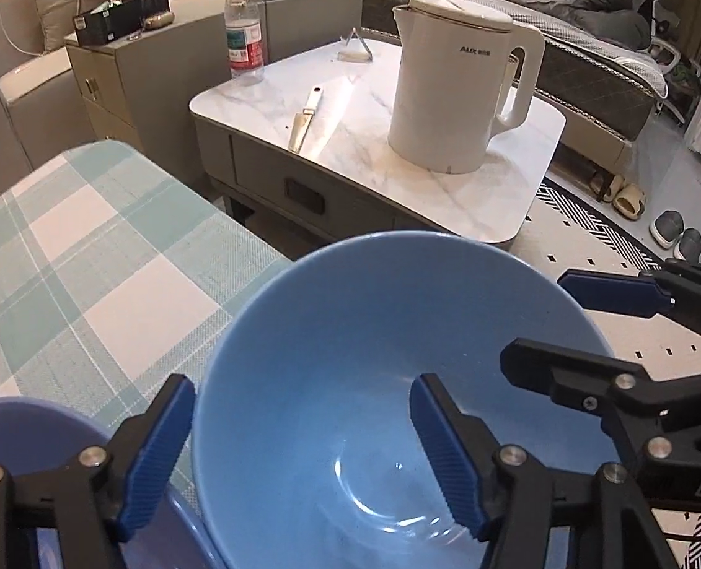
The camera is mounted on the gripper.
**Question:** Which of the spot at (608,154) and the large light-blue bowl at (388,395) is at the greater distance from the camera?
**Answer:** The more distant is the spot at (608,154).

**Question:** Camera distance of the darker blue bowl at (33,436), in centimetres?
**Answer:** About 10.0 centimetres from the camera.

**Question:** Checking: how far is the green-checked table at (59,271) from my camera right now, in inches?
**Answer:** About 9.5 inches.

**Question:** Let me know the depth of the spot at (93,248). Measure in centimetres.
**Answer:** Approximately 25.8 centimetres.

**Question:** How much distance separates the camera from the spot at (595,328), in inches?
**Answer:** Close to 5.6 inches.

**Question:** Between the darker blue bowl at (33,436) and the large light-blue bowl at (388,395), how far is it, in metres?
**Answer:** ~0.164 metres

